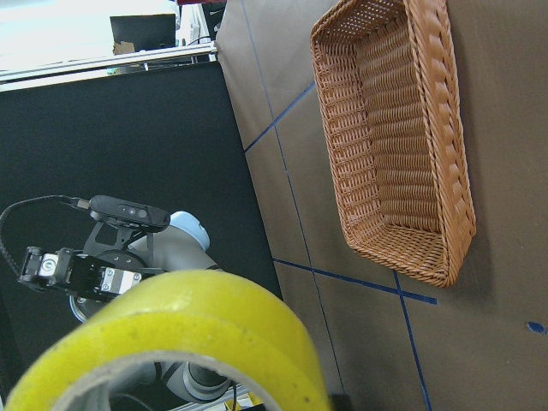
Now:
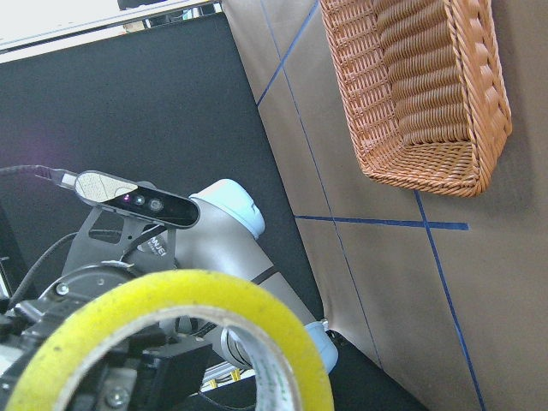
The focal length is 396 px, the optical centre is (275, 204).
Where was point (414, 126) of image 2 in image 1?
[394, 210]
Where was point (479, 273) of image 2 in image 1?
[444, 343]
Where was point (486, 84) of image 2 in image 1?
[457, 199]
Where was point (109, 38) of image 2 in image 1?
[106, 76]
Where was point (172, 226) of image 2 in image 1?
moved
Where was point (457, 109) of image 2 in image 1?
[432, 206]
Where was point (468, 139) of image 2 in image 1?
[440, 234]
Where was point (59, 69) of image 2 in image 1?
[56, 103]
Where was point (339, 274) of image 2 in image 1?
[314, 321]
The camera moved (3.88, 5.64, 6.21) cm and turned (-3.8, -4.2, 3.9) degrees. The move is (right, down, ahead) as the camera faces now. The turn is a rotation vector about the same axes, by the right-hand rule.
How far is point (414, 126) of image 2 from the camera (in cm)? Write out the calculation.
In image 1: (394, 210)
Lens distortion: small
With the camera's turn undone = (394, 210) rotated by (3.8, 4.2, -3.9) degrees = (426, 174)
Shift in y = 174 - 126 = 48 px
Pixels from centre = 174 - 204 = -30 px
Depth = (focal length * move down - pixels from centre * move ahead) / shift = (396 * 5.64 - (-30) * 6.21) / 48 = (2233.44 - (-186.3)) / 48 = 2419.74 / 48 = 50.4 cm
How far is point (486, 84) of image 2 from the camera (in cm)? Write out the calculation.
In image 1: (457, 199)
Lens distortion: small
With the camera's turn undone = (457, 199) rotated by (3.8, 4.2, -3.9) degrees = (493, 158)
Shift in y = 158 - 84 = 74 px
Pixels from centre = 158 - 204 = -46 px
Depth = (focal length * move down - pixels from centre * move ahead) / shift = (396 * 5.64 - (-46) * 6.21) / 74 = (2233.44 - (-285.66)) / 74 = 2519.1 / 74 = 34.0 cm
